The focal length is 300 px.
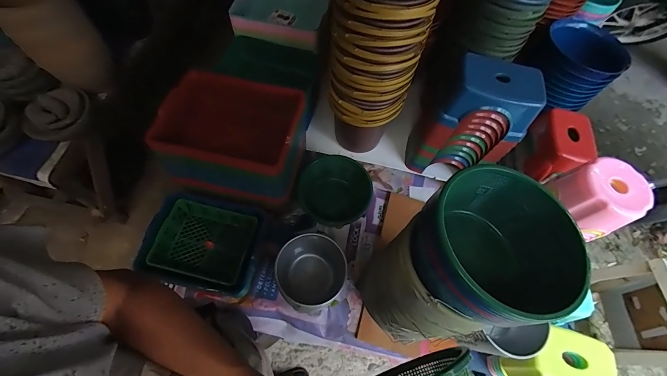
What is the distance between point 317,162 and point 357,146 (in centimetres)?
20.3

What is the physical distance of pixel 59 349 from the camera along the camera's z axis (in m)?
0.258

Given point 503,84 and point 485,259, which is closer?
point 485,259

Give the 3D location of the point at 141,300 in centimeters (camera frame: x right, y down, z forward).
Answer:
(-23.4, 13.7, 36.8)

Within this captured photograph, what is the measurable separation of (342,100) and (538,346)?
0.852m

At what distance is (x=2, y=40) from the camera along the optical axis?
3.323 feet

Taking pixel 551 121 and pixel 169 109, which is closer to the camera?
pixel 169 109

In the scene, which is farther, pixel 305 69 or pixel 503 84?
pixel 305 69

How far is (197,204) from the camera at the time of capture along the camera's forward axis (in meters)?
0.976

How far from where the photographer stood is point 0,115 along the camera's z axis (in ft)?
3.155

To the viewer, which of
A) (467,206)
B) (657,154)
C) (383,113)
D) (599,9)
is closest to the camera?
(467,206)

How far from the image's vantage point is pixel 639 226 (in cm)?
167.2

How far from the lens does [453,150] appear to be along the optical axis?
1.042 metres

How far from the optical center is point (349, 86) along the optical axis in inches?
35.38

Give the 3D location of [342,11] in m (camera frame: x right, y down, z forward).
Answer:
(0.021, -0.432, 0.741)

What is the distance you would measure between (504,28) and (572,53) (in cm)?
39.5

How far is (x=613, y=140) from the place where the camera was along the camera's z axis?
1.896 meters

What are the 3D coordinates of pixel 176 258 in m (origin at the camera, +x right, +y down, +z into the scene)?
(-0.486, 0.217, 0.936)

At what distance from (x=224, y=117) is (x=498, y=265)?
31.63 inches

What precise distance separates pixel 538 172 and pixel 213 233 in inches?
45.05

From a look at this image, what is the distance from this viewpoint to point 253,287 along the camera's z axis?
0.992 m

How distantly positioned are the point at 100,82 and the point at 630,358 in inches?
84.38

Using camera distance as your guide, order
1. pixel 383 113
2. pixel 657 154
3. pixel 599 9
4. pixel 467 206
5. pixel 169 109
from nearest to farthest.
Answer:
pixel 467 206, pixel 169 109, pixel 383 113, pixel 599 9, pixel 657 154
